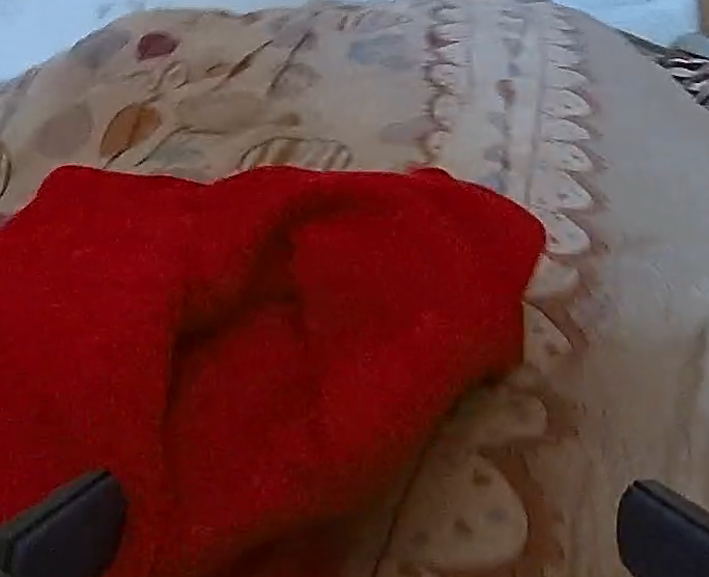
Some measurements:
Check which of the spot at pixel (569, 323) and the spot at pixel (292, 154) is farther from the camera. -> spot at pixel (292, 154)
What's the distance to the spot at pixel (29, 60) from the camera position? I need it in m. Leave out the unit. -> 1.563
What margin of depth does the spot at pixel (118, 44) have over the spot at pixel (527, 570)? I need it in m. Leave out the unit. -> 0.578
